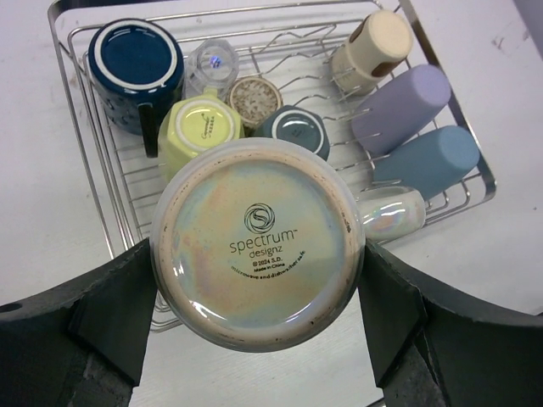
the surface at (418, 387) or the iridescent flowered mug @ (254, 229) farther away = iridescent flowered mug @ (254, 229)
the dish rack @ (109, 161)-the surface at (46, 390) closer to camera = surface at (46, 390)
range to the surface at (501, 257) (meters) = 0.492
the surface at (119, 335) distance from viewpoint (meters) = 0.100
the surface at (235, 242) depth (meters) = 0.131
